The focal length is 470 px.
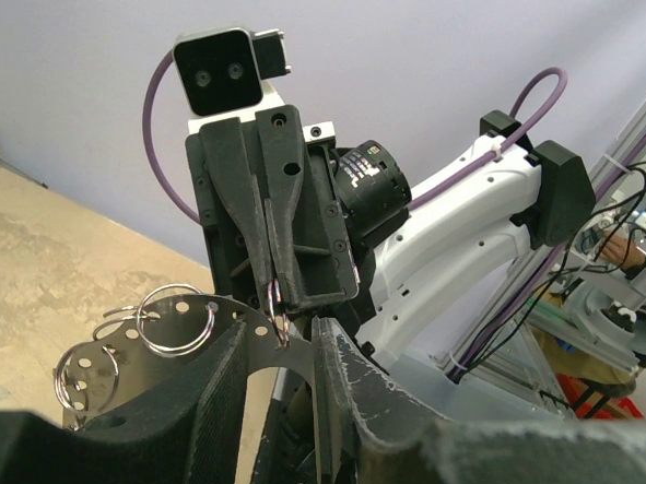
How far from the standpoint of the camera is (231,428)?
0.10 meters

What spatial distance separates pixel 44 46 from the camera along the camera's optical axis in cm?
67.2

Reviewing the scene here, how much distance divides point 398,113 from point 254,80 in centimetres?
43.9

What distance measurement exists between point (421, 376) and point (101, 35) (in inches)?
27.56

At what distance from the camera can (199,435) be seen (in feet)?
0.24

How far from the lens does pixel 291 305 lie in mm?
157

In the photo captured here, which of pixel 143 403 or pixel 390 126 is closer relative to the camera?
pixel 143 403

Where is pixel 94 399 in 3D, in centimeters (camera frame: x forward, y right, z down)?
(14.7, -7.3, 5.1)

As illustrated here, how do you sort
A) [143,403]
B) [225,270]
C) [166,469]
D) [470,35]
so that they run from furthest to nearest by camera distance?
[470,35]
[225,270]
[143,403]
[166,469]

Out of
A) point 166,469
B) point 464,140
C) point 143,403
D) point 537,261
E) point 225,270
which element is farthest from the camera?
point 537,261

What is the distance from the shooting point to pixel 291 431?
51.3cm

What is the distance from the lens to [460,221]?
393 mm

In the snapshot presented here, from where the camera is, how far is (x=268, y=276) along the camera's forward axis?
15.9 centimetres

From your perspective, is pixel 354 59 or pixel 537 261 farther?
pixel 537 261

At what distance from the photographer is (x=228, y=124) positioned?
22.8 centimetres

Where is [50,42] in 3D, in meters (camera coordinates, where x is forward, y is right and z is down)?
(0.668, -0.395, -0.290)

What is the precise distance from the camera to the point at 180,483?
2.42 inches

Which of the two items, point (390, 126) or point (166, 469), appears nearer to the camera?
point (166, 469)

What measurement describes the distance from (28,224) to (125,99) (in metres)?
0.23

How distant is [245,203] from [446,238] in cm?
24.5

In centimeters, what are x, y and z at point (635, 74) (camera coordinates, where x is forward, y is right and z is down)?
(62.0, 40.7, -21.8)

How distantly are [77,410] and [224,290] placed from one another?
97 mm

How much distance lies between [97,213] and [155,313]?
63.1 cm
